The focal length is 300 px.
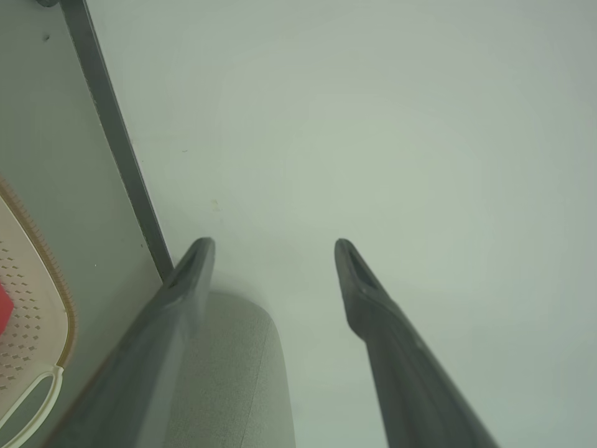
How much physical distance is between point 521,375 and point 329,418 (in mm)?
633

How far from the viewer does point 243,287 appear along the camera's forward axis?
801mm

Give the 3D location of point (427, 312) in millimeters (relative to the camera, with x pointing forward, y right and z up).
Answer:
(791, 333, -229)

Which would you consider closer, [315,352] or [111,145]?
[111,145]

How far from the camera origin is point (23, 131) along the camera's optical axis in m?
0.44

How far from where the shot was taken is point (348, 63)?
21.10 inches

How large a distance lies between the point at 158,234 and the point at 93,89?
34.4cm

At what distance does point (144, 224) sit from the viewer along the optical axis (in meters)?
0.72

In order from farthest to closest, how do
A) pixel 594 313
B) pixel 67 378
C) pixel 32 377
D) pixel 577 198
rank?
pixel 594 313
pixel 577 198
pixel 67 378
pixel 32 377

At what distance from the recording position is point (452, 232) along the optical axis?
2.216 feet

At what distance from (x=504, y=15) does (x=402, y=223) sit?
384 millimetres

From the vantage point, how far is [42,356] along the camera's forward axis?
0.34m

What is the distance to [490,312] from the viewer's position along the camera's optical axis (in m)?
0.77

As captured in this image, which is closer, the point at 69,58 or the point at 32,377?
the point at 32,377

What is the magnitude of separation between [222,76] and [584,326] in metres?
1.02

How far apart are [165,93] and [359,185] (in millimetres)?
428

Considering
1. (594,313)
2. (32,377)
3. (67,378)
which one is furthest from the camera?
(594,313)

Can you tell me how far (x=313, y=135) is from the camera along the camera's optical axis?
1.960 feet

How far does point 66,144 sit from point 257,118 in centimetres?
36.5

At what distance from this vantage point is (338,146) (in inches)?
23.86

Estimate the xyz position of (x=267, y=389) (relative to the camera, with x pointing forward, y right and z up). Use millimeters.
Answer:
(642, -67, -365)

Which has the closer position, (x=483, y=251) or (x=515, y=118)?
(x=515, y=118)

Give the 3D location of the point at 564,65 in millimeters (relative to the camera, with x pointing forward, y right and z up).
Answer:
(507, 431, 257)
